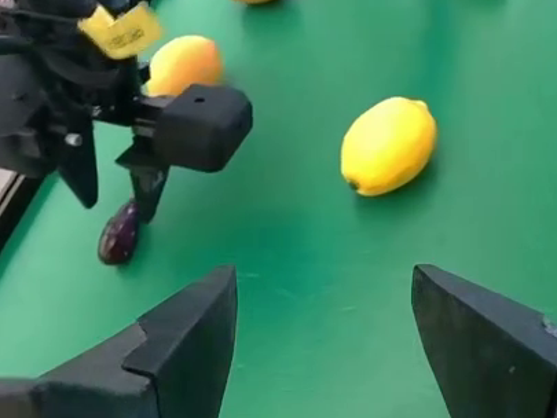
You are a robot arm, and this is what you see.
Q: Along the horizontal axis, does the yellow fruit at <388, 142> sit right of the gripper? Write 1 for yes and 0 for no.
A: 1
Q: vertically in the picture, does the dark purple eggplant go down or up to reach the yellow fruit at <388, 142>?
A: Up
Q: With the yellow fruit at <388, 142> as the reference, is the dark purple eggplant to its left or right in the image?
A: Left
